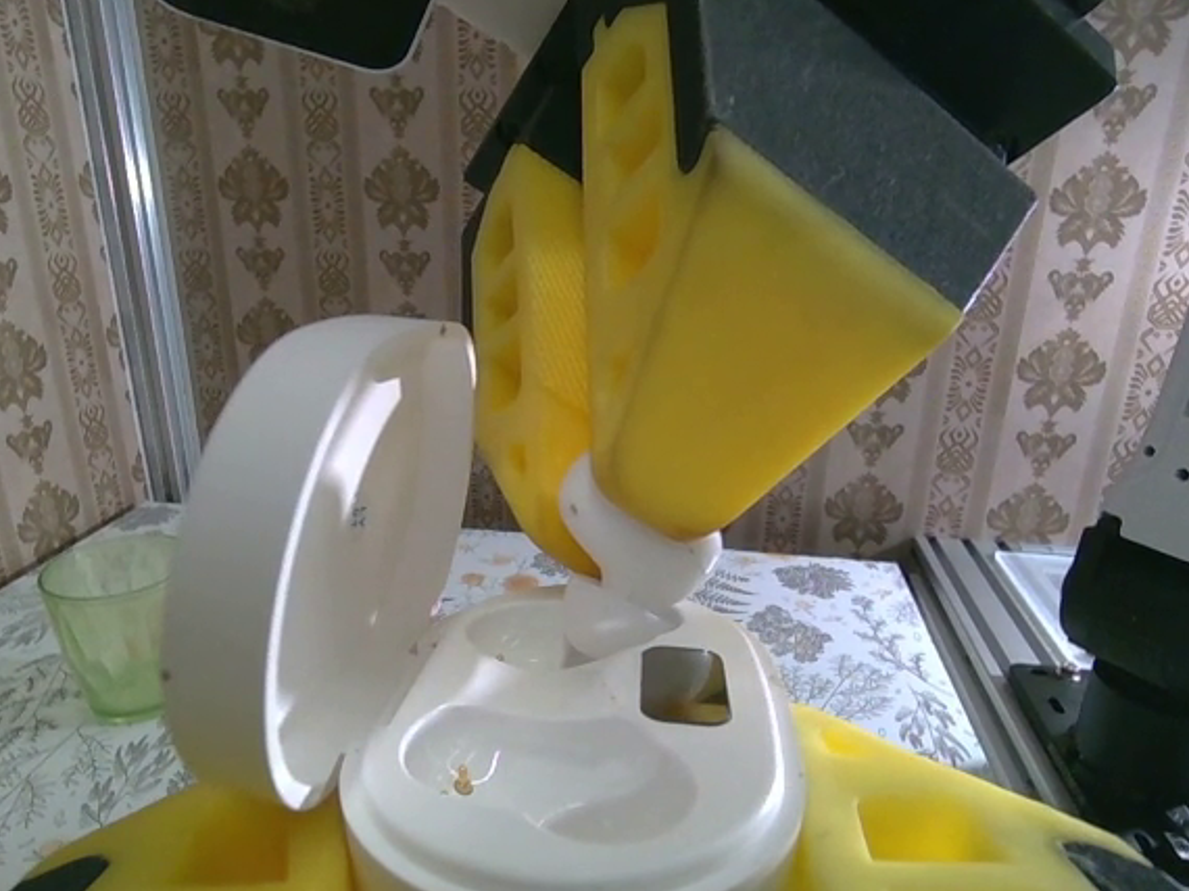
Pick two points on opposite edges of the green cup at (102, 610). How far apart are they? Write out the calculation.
Actual size ≈ 10.6 cm
Edge pixels: (93, 710), (109, 534)
Size in the image = √((109 − 93)² + (710 − 534)²) = 177 px
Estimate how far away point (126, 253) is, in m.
0.74
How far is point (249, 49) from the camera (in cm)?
69.4
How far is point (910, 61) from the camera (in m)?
0.11
